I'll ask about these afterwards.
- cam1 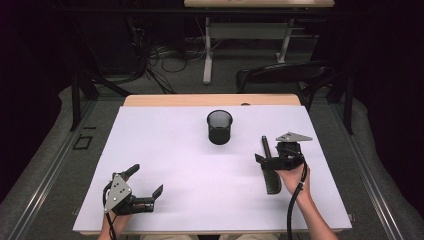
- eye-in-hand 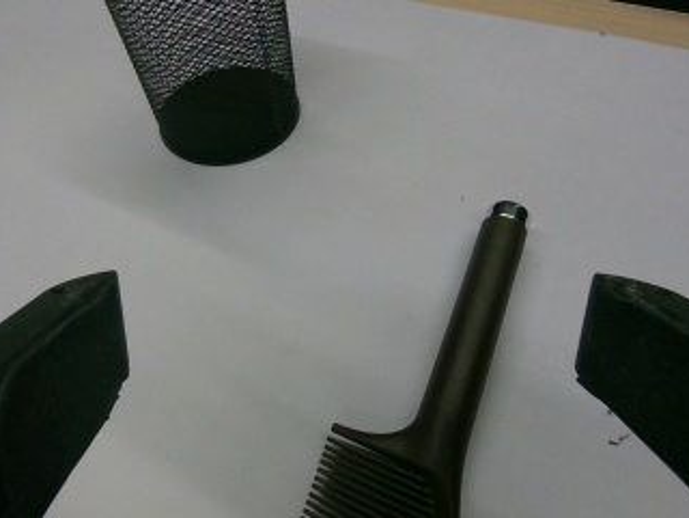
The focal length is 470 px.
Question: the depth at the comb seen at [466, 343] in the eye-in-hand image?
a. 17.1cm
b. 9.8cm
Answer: a. 17.1cm

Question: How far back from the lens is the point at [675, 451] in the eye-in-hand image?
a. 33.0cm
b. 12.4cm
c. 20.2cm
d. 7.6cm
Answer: d. 7.6cm

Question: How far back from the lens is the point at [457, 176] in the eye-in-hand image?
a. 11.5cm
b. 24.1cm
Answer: b. 24.1cm

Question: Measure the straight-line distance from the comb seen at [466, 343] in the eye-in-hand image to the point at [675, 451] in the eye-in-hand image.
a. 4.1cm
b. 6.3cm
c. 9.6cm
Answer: c. 9.6cm

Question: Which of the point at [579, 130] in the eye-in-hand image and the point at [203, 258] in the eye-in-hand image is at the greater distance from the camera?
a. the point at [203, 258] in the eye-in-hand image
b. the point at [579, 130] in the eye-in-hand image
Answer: b. the point at [579, 130] in the eye-in-hand image

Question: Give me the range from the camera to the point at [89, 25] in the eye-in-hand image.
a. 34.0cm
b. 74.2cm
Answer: a. 34.0cm

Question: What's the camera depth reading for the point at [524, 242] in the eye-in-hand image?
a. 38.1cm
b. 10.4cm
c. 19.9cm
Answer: c. 19.9cm

